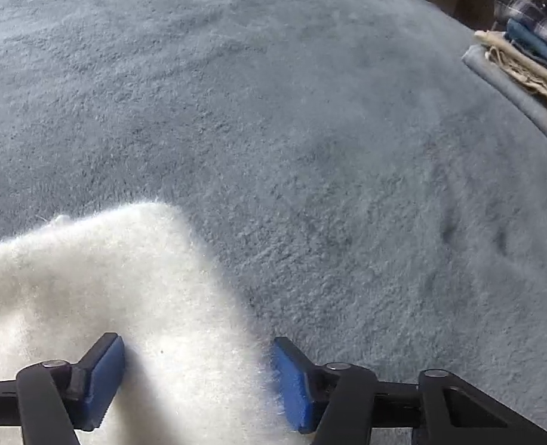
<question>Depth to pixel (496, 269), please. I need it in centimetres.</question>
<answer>Roughly 32.3 centimeters.</answer>
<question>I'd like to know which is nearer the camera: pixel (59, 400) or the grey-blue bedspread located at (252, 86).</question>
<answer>That's pixel (59, 400).</answer>
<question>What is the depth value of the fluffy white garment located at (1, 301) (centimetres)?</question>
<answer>Looks like 14.7 centimeters.</answer>
